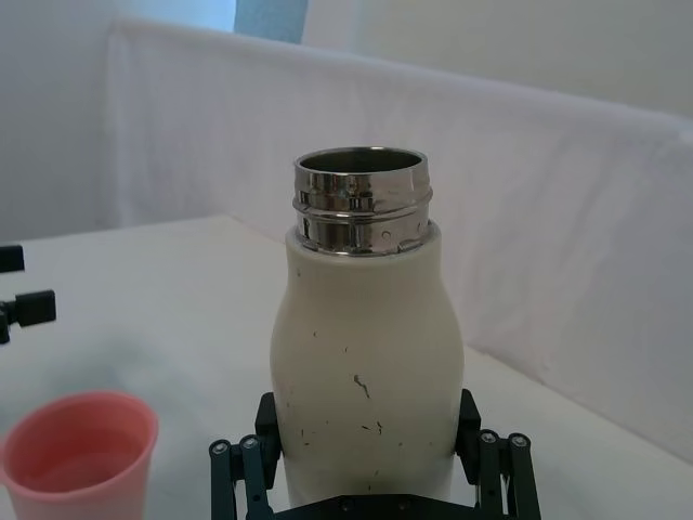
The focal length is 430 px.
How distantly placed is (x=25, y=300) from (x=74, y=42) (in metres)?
0.792

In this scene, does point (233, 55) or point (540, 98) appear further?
point (233, 55)

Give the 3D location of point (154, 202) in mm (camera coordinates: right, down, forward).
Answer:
(-415, -138, 899)

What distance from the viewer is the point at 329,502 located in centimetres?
12.6

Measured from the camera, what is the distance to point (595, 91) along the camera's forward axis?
47.1 cm

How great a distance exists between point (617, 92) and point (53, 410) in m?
0.569

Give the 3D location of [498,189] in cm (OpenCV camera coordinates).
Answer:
(16.2, -8.5, 46.6)

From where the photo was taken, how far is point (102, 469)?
9.63 inches

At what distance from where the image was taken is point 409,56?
1.986 ft

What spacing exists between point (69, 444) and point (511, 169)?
1.450ft

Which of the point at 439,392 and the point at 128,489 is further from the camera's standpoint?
the point at 128,489

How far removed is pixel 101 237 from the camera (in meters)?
0.611

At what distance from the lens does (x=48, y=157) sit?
839 mm

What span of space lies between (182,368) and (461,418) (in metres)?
0.311

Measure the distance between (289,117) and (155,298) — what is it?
318 millimetres

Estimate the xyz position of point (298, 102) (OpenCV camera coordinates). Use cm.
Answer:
(-7.4, -23.5, 60.7)

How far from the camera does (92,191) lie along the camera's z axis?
3.051 feet

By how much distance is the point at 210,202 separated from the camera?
0.780 m

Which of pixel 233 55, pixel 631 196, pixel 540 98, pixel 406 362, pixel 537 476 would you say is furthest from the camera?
pixel 233 55

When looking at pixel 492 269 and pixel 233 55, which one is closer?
pixel 492 269

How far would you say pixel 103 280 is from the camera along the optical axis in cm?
50.5

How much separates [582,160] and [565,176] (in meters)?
0.020

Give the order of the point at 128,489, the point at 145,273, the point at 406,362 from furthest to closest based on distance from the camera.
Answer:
the point at 145,273
the point at 128,489
the point at 406,362
